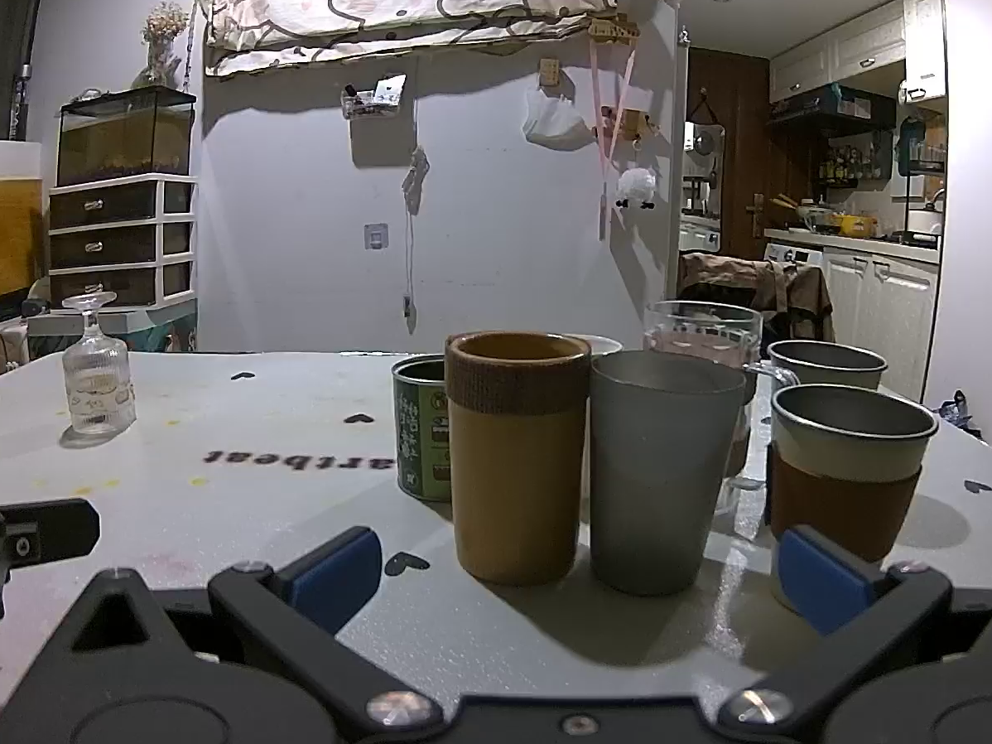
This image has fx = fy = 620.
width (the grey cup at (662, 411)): 6.1 centimeters
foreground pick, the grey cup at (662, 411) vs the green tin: the grey cup
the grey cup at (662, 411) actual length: 12.4 centimeters
